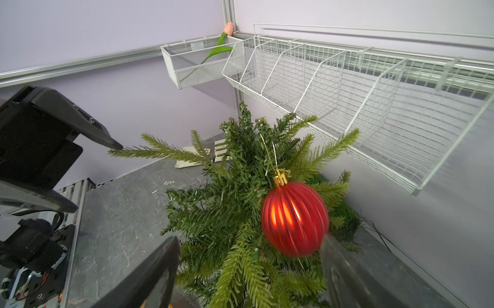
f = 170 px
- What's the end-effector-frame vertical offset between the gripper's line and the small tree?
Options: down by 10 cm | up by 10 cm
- down by 10 cm
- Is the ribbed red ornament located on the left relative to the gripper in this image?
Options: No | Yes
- No
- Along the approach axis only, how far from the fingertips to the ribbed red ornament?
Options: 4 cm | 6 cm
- 4 cm
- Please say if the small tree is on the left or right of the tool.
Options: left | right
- left
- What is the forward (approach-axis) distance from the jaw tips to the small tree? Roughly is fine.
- 4 cm.
